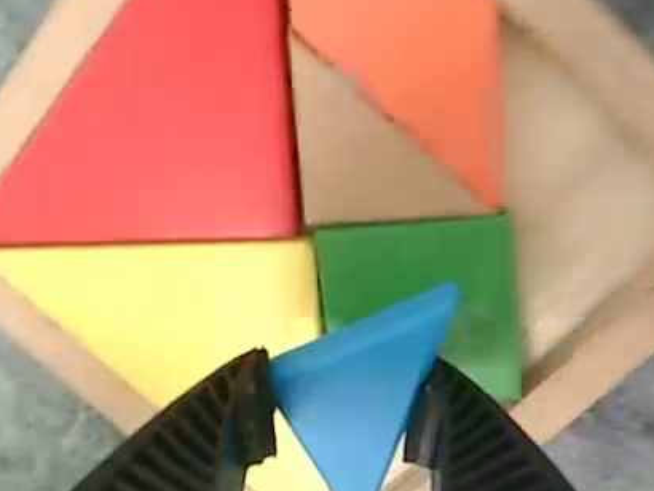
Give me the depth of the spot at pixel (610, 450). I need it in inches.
5.7 inches
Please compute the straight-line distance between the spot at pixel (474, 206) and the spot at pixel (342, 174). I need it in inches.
1.0 inches
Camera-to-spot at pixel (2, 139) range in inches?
5.8 inches
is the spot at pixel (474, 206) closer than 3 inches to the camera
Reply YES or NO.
NO
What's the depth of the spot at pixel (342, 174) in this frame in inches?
5.2 inches
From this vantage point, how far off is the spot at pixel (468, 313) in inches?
5.2 inches
